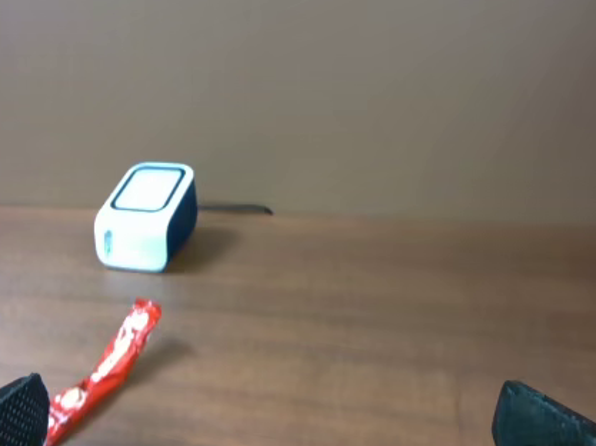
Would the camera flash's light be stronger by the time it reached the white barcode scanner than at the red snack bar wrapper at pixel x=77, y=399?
no
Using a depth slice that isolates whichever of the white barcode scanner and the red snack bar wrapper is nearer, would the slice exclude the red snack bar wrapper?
no
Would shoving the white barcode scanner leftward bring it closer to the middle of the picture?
no
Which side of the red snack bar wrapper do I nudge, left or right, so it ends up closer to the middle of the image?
left
